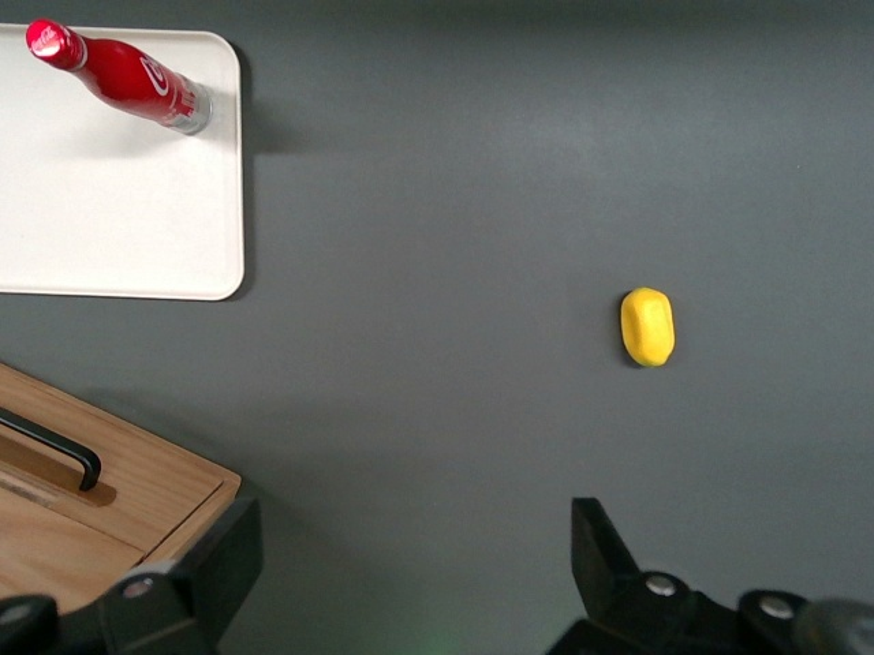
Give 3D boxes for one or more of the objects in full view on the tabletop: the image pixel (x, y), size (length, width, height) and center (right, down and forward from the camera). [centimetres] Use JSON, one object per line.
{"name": "yellow block", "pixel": [646, 313], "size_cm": [8.0, 4.8, 4.5], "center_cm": [21.4, -0.2, 54.3]}

